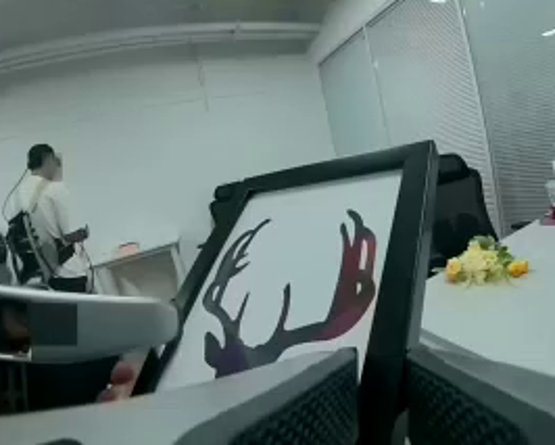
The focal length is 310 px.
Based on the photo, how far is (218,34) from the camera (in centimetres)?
323.0

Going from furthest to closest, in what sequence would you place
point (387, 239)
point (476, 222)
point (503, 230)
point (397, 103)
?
point (397, 103), point (503, 230), point (476, 222), point (387, 239)

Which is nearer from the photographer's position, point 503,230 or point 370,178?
point 370,178

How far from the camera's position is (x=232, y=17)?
3440mm

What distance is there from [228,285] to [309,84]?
4.052 meters

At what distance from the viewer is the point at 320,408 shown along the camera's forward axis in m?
0.085

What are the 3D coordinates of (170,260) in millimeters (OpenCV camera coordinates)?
(-1195, 413, 3634)

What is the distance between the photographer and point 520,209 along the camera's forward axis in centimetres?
154.2

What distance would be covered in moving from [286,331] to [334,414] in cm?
5.0

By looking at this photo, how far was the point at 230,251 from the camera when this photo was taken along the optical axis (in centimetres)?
18.6

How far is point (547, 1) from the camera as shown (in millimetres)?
991

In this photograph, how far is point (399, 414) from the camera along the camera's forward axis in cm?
9.6

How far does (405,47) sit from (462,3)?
645mm

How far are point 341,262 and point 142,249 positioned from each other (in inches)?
129.21

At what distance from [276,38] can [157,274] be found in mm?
2998

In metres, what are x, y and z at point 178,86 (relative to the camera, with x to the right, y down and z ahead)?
(-1.189, -1.508, 3.564)

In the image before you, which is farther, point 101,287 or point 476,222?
point 101,287

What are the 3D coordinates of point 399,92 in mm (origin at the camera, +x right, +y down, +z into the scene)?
(973, -1096, 2371)

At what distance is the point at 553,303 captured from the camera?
1.451ft

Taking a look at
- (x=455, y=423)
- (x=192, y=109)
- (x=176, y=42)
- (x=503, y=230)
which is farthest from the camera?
(x=192, y=109)

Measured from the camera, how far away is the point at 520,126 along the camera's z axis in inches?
54.76

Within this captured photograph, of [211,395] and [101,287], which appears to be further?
[101,287]

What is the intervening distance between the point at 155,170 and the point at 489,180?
3.283 m
